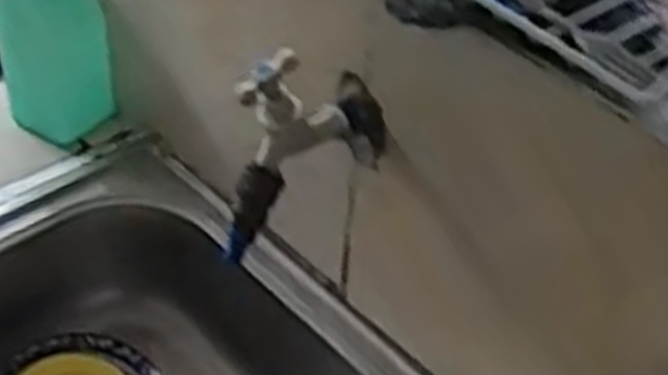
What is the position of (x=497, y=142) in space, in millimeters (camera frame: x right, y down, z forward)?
(131, -36, 933)

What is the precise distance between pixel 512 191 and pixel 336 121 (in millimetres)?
191

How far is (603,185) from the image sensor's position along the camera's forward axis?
3.151 ft

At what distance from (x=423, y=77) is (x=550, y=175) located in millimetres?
156

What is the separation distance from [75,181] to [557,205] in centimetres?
48.8

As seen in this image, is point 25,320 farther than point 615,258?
Yes

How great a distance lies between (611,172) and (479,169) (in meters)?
0.11

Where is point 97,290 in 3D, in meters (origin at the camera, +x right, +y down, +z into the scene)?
(-0.249, 0.108, 1.187)

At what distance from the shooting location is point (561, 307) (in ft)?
3.42

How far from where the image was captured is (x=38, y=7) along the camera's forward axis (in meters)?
1.16

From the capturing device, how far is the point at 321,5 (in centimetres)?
128.6

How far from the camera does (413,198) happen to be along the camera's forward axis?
98.2cm

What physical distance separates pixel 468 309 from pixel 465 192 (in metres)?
0.14

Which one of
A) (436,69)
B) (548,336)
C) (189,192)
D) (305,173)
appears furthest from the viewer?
(189,192)

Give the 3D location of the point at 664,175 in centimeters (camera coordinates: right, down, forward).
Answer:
(26.7, -0.9, 94.0)

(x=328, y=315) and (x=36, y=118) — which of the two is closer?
(x=328, y=315)

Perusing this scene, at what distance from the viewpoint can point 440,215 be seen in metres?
0.99

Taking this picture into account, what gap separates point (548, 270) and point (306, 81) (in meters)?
0.29

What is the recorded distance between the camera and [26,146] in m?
1.27

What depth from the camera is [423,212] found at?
99.4 cm

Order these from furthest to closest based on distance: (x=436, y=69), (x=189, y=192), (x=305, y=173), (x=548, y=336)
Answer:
(x=189, y=192), (x=548, y=336), (x=305, y=173), (x=436, y=69)

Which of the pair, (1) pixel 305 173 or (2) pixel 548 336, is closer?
(1) pixel 305 173

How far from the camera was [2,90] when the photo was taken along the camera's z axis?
4.125 feet
